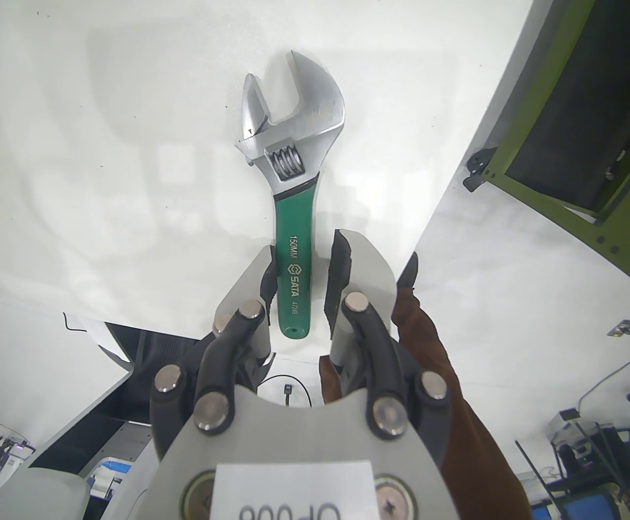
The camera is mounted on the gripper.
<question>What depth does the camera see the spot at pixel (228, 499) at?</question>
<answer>1.7 inches</answer>
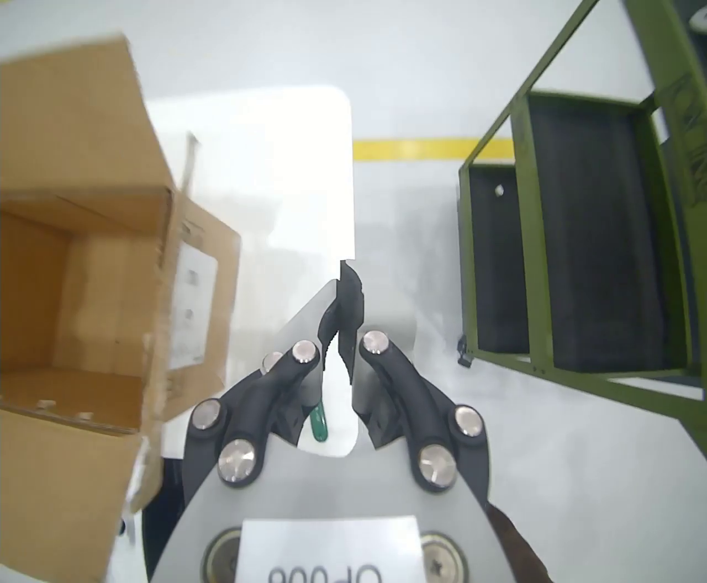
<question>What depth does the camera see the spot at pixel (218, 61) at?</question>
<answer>45.9 inches</answer>
